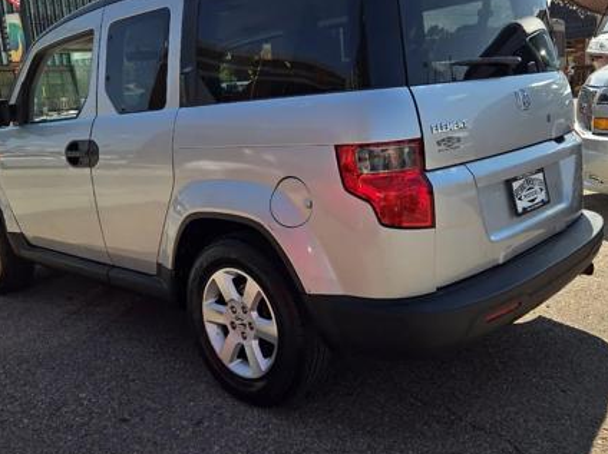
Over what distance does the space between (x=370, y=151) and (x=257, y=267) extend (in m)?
0.74

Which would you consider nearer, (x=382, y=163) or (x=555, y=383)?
(x=382, y=163)

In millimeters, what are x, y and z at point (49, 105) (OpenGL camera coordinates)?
(-1636, 784, -3936)

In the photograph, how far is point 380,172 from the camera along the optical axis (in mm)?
2238

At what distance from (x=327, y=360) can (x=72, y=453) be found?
45.4 inches

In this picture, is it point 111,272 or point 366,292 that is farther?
point 111,272

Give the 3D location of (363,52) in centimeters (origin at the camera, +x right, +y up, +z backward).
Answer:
(22, 65, -230)

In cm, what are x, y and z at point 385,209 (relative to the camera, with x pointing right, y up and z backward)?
(29, 6, -226)

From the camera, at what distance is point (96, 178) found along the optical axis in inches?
136

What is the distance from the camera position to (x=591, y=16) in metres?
24.8

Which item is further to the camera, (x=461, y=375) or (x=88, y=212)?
(x=88, y=212)

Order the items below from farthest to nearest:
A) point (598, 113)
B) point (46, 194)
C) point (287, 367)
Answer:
point (598, 113)
point (46, 194)
point (287, 367)

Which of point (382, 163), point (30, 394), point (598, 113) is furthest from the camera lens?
point (598, 113)

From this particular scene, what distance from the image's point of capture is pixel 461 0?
258cm

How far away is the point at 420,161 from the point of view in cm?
226

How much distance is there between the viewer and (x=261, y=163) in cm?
254

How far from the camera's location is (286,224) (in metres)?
2.47

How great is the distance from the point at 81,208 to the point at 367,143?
213 cm

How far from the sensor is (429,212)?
89.5 inches

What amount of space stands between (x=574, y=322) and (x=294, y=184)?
6.72ft

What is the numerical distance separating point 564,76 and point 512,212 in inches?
44.0

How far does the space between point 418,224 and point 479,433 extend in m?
0.97

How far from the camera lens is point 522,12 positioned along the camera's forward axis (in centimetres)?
297
